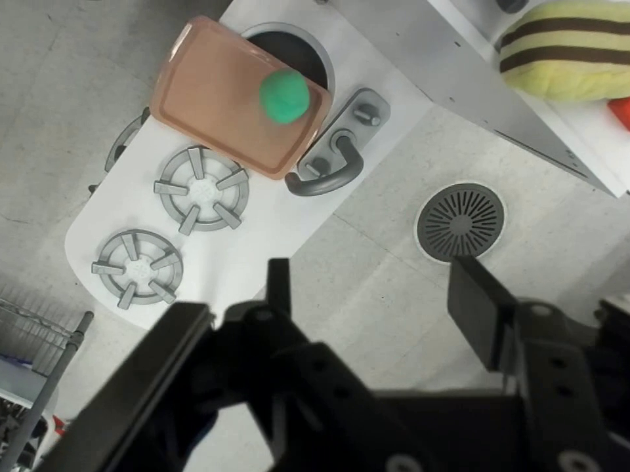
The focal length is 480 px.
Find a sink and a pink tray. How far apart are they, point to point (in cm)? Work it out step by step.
Sink: pixel (291, 46), depth ≈ 64.9 cm
Pink tray: pixel (218, 94), depth ≈ 67.4 cm
Gap in the image plane ≈ 11.8 cm
Depth gap = 67.4 − 64.9 = 2.5 cm
Total distance = √(gap in the image plane² + depth gap²) = √(11.8² + 2.5²) = 12.1 cm
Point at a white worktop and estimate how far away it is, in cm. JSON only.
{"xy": [284, 217], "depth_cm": 75.6}
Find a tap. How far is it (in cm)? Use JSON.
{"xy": [354, 164], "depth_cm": 57.2}
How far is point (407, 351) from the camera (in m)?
1.417
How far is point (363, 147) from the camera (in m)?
0.704
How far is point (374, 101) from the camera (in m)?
0.663
